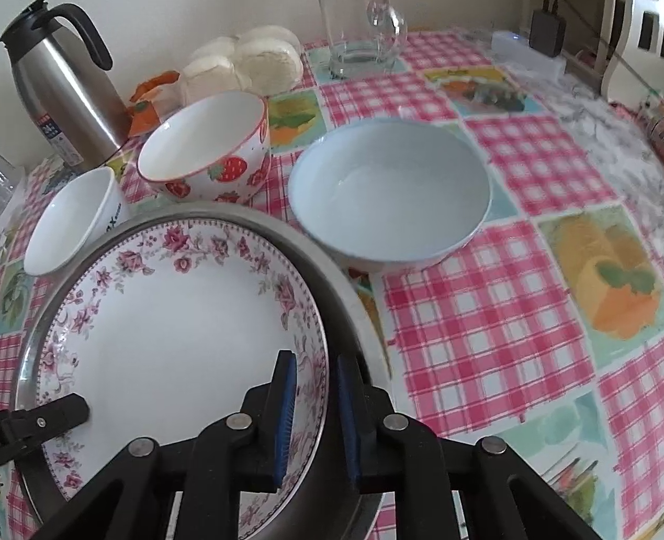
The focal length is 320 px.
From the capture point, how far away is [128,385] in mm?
148

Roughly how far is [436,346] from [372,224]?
3.22 inches

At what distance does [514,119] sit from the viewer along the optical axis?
26.5 cm

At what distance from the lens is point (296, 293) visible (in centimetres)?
14.5

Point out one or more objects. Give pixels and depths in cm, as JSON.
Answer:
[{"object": "shallow round metal pan", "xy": [355, 326], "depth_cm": 12.3}]

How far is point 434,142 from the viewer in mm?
191

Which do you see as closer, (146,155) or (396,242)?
(396,242)

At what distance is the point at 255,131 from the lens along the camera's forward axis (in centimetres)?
19.9

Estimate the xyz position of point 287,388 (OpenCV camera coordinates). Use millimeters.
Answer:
(-13, 36, 94)

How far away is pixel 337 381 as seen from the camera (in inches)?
4.43

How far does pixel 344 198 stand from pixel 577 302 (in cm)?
17.4

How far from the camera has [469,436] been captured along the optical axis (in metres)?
0.145

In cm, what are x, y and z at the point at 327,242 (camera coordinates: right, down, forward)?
(-0.2, -1.3, 15.2)

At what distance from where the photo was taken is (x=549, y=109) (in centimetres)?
27.3

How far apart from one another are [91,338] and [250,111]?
20.8 cm

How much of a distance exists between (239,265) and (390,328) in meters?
0.093

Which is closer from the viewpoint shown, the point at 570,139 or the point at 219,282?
the point at 219,282

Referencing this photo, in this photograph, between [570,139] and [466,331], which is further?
[570,139]
